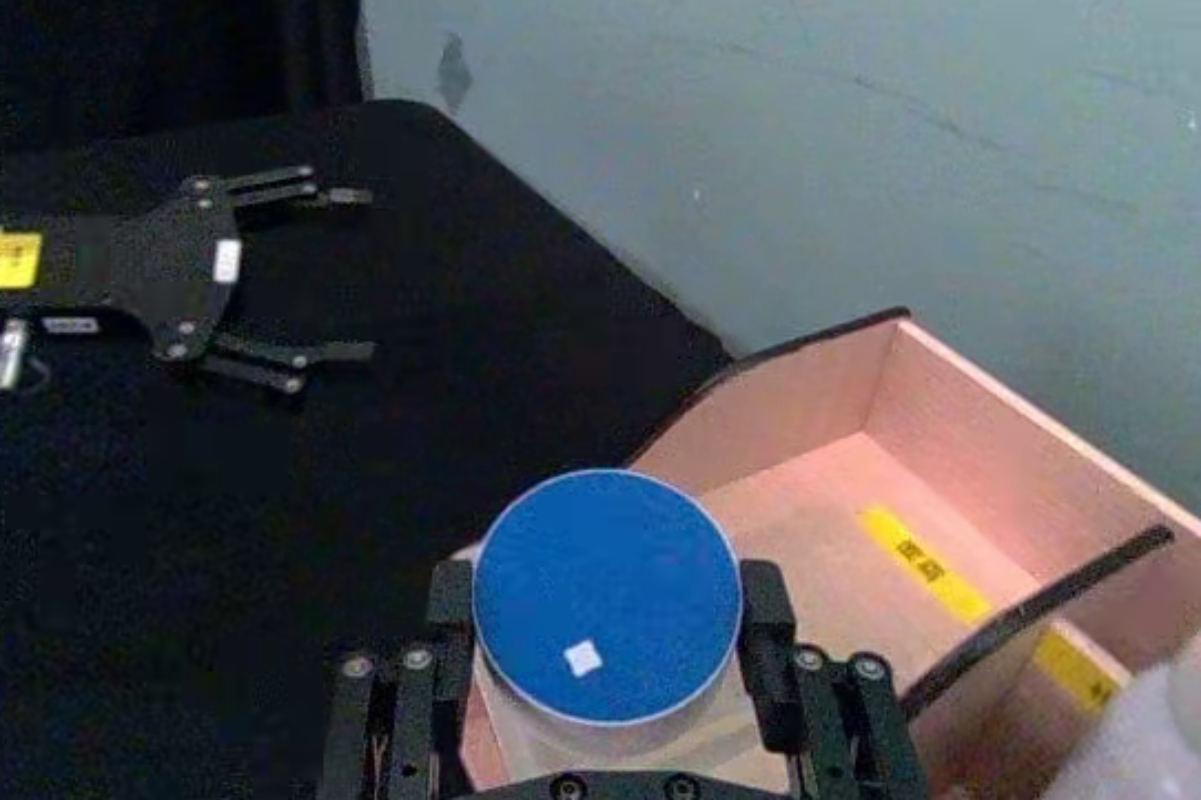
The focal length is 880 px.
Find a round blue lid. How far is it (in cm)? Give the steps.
Pixel: (608, 592)
Edge pixels: (473, 598), (741, 598)
Span in pixels = 741 - 473 = 268 px
True span ≈ 4.6 cm
Distance from the camera = focal length × true span / span in pixels = 880 × 4.6 / 268 = 15.1 cm
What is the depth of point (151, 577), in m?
0.376
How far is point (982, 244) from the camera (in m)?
0.368
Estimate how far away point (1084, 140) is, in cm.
31.8
